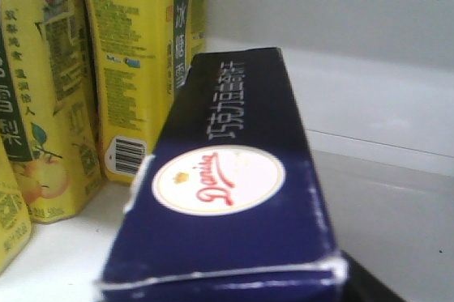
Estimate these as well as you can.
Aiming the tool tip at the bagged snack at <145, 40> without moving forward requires 59 millimeters to the left and 65 millimeters up.
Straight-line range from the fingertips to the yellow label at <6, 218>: 164 millimeters.
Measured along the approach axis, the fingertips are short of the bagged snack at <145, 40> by 163 millimeters.
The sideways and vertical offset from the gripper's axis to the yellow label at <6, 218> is 129 millimeters to the left and 26 millimeters down.
